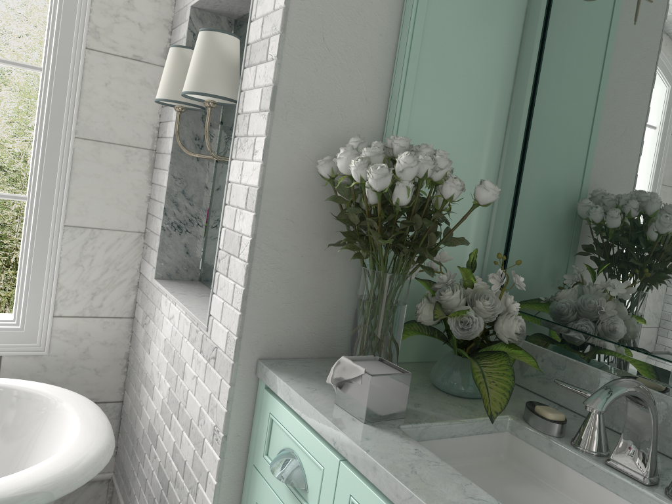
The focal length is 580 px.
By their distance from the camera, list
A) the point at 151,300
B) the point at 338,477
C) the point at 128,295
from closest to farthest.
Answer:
the point at 338,477 → the point at 151,300 → the point at 128,295

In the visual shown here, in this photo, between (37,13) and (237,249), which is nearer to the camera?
(237,249)

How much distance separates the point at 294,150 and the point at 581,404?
1.01m

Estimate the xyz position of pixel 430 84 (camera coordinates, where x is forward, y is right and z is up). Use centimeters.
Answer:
(168, 27, 41)

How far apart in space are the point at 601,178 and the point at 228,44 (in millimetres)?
1139

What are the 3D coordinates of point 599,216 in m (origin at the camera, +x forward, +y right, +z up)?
(1.55, 0.70, 0.03)

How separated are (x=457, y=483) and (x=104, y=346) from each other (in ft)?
6.40

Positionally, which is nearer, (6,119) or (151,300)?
(151,300)

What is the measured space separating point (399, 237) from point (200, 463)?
2.97 feet

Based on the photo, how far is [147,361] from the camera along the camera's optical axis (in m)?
2.32

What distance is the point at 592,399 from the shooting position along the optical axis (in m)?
1.11

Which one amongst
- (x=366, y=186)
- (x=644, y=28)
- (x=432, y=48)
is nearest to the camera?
(x=366, y=186)

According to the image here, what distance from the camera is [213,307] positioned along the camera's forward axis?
172cm

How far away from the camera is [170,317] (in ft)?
6.87

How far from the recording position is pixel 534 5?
1793mm

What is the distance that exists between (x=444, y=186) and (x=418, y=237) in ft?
0.62

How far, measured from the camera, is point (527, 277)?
5.68ft

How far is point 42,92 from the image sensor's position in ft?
7.59

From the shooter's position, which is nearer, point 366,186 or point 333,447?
point 333,447

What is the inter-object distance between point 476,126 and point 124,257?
1.62m

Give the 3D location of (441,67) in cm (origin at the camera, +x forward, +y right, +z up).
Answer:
(169, 31, 47)

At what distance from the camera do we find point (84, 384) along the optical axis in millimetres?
2530

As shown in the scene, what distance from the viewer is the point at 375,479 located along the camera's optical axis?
3.54 feet
